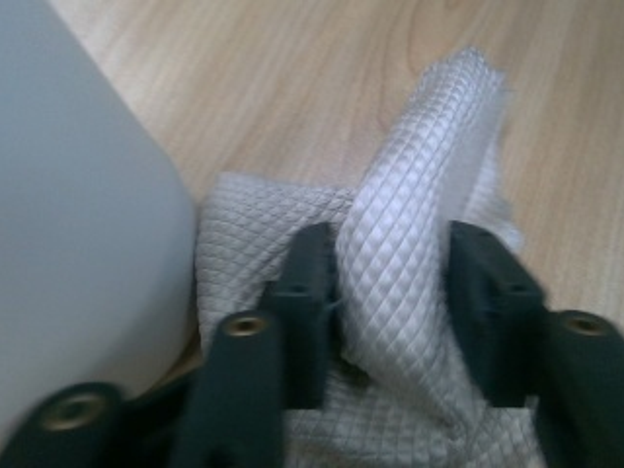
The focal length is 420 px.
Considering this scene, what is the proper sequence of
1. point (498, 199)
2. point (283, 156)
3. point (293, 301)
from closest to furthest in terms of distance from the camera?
point (293, 301)
point (498, 199)
point (283, 156)

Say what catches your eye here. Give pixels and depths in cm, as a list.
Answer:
- white quilted cloth (402,283): 7.7 cm

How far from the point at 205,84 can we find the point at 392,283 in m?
0.12

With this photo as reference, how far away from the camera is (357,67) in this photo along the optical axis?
0.512ft

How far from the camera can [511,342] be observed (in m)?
0.07

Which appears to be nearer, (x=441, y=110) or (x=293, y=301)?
(x=293, y=301)

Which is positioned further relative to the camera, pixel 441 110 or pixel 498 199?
pixel 498 199

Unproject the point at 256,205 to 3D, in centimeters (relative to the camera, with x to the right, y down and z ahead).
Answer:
(-1.3, -0.7, 10.6)

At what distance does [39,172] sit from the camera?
67 mm

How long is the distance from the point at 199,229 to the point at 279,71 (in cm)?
8.1

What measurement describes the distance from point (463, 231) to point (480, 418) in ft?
0.13

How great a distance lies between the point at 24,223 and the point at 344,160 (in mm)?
93

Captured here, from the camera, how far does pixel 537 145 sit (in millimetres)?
134

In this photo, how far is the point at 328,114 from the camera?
5.85 inches

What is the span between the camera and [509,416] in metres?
0.08

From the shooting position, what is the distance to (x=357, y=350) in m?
0.08

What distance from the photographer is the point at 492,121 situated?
0.384 ft

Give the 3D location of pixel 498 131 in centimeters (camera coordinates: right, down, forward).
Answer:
(6.0, -3.3, 13.3)
